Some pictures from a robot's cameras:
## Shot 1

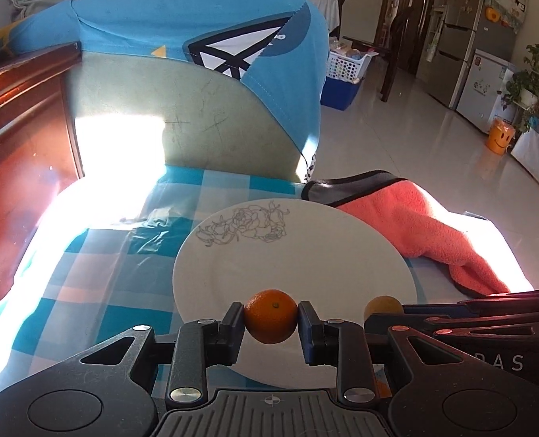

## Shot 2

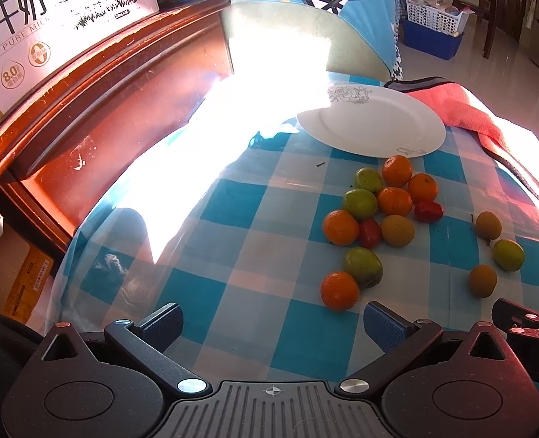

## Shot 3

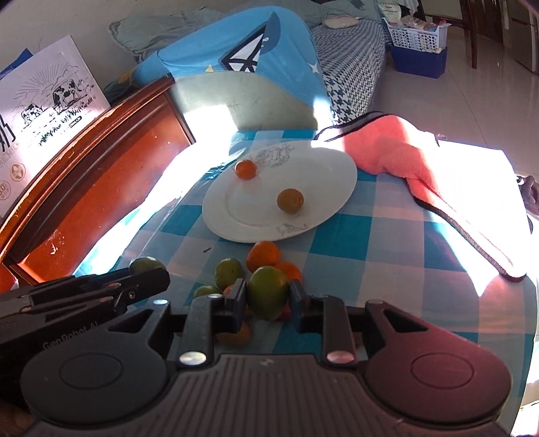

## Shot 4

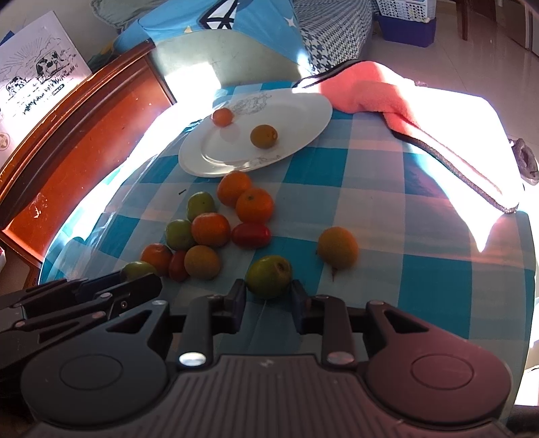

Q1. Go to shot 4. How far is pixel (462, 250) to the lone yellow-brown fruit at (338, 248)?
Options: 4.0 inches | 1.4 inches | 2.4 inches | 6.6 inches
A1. 4.0 inches

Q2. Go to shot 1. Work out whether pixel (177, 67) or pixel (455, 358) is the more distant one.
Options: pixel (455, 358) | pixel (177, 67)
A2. pixel (177, 67)

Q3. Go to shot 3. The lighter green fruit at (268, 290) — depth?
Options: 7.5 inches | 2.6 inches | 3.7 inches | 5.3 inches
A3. 5.3 inches

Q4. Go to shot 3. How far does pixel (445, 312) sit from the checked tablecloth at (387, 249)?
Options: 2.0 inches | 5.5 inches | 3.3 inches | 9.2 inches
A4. 3.3 inches

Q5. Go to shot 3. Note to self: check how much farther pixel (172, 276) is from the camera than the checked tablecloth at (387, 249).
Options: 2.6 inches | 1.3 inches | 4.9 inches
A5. 2.6 inches

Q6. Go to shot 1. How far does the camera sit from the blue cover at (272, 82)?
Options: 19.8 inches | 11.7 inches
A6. 11.7 inches

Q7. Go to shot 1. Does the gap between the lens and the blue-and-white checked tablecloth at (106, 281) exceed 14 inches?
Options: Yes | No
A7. No

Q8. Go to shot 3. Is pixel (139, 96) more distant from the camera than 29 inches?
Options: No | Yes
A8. No

